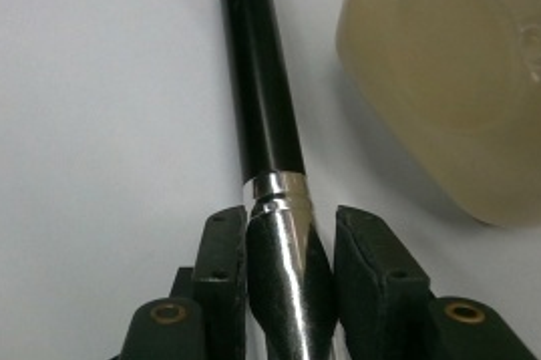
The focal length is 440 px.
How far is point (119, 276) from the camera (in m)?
0.11
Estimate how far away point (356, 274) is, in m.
0.08
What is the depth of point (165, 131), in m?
0.13
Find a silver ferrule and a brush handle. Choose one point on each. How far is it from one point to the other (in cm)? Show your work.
Silver ferrule: pixel (288, 274), depth ≈ 8.4 cm
Brush handle: pixel (272, 153), depth ≈ 9.2 cm
Offset in the image plane ≈ 2.4 cm
Depth offset = 9.2 - 8.4 = 0.8 cm
Straight-line distance = √(offset in the image plane² + depth offset²) = √(2.4² + 0.8²) = 2.5 cm
